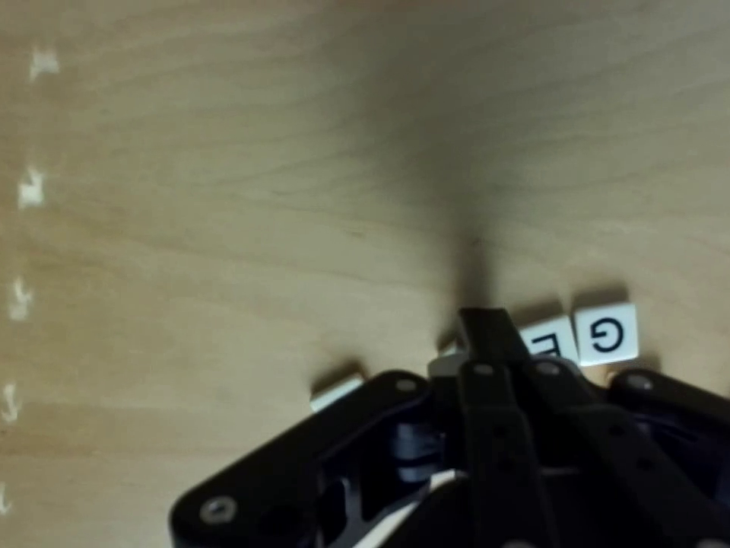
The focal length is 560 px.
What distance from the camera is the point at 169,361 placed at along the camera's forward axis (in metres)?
0.180

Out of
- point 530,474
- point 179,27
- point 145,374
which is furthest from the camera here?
point 145,374

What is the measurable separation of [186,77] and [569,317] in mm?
136

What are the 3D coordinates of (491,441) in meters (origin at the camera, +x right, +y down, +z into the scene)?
(0.022, 0.028, 0.094)

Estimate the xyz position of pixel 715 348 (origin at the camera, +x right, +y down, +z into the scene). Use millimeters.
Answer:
(114, 24, 177)

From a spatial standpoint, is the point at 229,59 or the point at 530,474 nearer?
the point at 530,474

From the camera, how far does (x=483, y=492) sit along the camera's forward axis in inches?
3.17

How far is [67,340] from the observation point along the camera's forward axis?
17.8cm

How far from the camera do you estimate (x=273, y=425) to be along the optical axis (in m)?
0.184

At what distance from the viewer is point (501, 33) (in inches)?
6.22

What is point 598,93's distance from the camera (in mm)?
161

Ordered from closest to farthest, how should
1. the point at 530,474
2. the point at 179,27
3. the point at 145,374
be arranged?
the point at 530,474
the point at 179,27
the point at 145,374

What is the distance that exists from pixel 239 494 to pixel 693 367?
15.6cm

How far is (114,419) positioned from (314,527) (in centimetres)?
12.2

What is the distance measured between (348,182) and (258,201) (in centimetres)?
2.8

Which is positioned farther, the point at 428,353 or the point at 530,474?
the point at 428,353

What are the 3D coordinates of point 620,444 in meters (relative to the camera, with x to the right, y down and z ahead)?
(0.043, 0.029, 0.092)

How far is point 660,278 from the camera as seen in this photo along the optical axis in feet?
0.566

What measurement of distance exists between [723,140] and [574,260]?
56 millimetres

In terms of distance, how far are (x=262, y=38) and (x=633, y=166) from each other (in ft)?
0.377

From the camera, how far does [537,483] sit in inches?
3.25

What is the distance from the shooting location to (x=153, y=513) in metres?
0.191

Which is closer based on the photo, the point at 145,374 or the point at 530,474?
the point at 530,474
